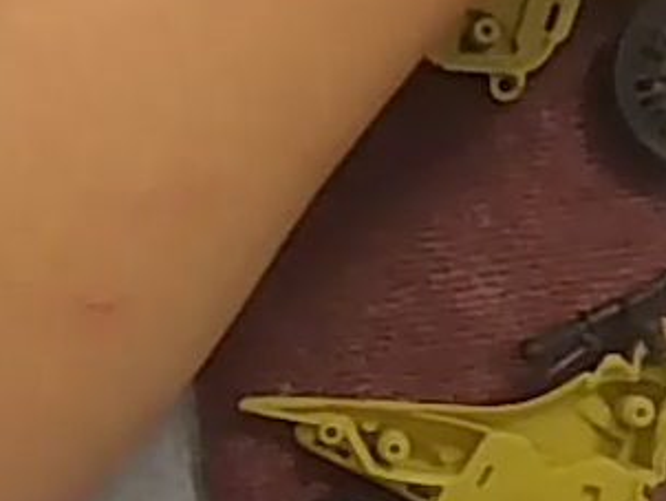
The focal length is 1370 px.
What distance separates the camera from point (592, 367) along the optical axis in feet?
0.86

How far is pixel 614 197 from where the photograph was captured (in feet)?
0.90

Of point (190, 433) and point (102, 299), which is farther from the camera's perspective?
point (190, 433)

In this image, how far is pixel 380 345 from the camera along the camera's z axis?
0.27 metres

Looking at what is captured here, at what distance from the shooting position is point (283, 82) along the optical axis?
16.8cm

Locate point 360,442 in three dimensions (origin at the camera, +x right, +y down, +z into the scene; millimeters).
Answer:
(5, 36, 260)

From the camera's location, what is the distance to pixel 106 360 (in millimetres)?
167

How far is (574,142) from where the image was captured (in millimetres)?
276

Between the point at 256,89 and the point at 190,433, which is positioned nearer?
the point at 256,89

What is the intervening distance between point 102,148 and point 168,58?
0.51 inches

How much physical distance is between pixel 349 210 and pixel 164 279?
101mm

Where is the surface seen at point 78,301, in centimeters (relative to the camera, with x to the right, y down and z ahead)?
(-3.0, 0.6, 16.0)

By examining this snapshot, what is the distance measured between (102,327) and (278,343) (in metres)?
0.10

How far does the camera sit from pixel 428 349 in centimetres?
26.9

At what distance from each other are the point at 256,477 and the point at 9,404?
0.362 ft

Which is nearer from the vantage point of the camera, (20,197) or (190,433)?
(20,197)

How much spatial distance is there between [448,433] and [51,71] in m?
0.13

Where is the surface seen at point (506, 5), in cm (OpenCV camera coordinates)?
(3.3, -4.7, 26.9)

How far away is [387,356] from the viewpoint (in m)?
0.27

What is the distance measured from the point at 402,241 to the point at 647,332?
4.9cm

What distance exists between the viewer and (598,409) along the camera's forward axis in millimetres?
271
